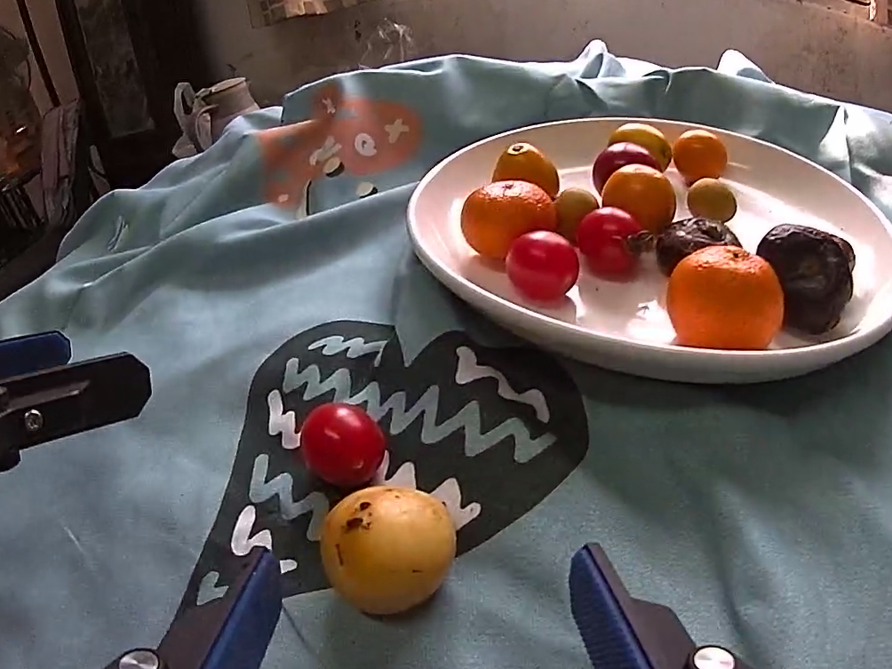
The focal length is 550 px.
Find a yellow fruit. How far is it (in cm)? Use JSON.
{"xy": [389, 539], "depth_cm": 13.6}
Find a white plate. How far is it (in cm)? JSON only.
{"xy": [769, 178], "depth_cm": 26.8}
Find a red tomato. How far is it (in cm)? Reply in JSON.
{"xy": [606, 230], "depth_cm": 22.1}
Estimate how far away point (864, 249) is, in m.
0.205
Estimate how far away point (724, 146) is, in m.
0.273
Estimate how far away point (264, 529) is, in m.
0.184
